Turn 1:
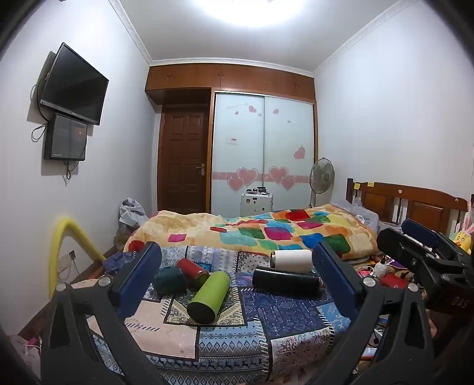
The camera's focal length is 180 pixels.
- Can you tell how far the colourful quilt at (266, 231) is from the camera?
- about 1.05 m
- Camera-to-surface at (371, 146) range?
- about 1.36 m
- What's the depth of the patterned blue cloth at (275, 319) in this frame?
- about 0.33 m
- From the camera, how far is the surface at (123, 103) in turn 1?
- about 1.62 m
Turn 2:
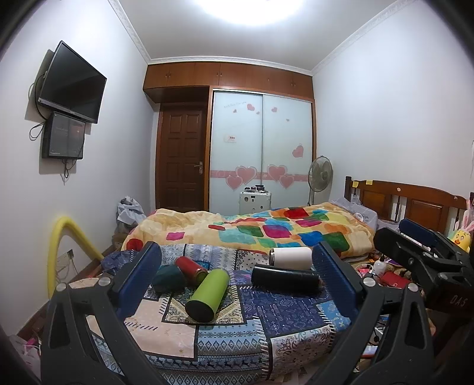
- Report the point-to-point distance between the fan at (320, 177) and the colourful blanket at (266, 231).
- about 1.28 m
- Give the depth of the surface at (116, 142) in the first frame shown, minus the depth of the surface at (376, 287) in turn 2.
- 1.55 m
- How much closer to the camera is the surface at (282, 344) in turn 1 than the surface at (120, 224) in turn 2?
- 1.40 m
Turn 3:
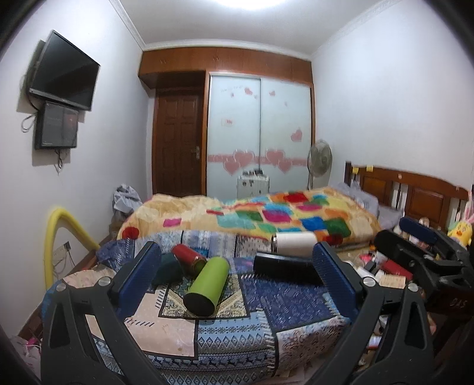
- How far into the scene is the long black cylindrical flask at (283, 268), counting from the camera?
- about 0.42 m
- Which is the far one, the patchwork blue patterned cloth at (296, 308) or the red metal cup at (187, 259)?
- the red metal cup
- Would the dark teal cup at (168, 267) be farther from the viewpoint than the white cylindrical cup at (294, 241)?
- nope
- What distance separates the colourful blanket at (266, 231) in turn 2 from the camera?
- about 1.02 m
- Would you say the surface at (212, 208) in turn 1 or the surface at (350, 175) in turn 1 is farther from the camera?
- the surface at (212, 208) in turn 1
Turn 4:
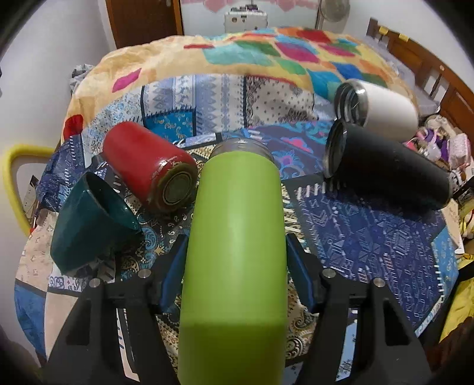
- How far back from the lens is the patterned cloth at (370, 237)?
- about 0.14 m
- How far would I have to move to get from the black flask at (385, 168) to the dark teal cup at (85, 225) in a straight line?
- about 0.25 m
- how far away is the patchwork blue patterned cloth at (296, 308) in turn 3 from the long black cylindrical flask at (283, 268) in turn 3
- about 0.12 m
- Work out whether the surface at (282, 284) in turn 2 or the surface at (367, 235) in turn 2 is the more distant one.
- the surface at (367, 235) in turn 2
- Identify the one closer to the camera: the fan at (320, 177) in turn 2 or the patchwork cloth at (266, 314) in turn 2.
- the patchwork cloth
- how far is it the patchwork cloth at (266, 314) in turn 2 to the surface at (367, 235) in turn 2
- about 0.99 m
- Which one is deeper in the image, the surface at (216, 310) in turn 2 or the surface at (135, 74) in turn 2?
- the surface at (135, 74) in turn 2
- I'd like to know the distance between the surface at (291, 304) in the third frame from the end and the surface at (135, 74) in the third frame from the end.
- about 2.68 m
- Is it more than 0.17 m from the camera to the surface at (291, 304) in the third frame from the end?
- yep
